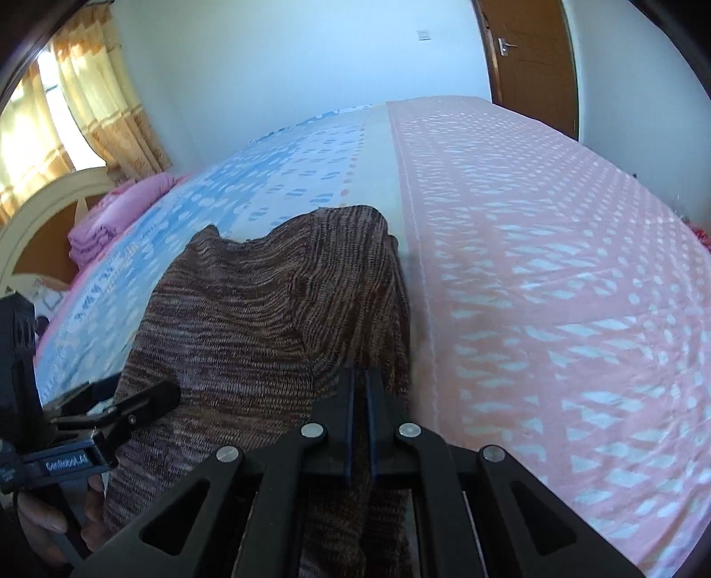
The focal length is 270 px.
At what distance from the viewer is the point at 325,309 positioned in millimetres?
146

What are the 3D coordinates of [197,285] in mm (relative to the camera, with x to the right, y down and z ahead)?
(-121, -16, 181)

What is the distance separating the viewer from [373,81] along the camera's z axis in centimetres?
149.8

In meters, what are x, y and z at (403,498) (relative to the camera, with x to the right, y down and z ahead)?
(0.019, 0.082, 0.094)

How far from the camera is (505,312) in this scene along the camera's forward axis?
14.1 centimetres

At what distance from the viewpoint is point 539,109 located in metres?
1.39

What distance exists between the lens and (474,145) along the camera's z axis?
34.0 cm

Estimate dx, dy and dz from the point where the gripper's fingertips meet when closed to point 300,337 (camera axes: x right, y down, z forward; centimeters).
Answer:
(-3.2, -2.0, 1.4)

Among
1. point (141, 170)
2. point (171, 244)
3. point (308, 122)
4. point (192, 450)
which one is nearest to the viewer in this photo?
point (192, 450)

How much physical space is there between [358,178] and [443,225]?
165 millimetres

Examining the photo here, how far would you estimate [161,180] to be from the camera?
1.05 m

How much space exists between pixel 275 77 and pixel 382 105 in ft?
4.36

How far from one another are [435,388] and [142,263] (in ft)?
1.83

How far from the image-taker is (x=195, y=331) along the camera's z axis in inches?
6.05

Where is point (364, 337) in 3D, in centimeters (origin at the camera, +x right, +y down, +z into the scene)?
(0.3, 1.5, 13.3)

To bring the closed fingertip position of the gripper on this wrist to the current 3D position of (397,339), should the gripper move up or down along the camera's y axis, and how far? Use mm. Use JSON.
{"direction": "up", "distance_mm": 20}

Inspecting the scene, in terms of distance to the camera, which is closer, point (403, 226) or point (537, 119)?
point (403, 226)

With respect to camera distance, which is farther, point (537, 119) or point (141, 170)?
point (537, 119)

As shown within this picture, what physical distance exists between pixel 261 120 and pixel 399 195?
7.097 ft

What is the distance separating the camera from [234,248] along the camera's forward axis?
0.22m

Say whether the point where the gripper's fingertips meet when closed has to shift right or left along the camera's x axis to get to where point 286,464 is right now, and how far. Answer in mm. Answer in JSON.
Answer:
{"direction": "left", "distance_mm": 20}

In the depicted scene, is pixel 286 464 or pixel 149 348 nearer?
pixel 286 464

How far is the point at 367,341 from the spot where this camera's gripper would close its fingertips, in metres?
0.02

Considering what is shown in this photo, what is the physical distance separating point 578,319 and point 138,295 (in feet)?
1.67

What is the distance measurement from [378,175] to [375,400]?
0.987 feet

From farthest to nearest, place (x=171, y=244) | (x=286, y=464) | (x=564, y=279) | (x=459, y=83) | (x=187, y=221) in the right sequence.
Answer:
(x=459, y=83), (x=187, y=221), (x=171, y=244), (x=564, y=279), (x=286, y=464)

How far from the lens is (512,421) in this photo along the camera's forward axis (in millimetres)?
101
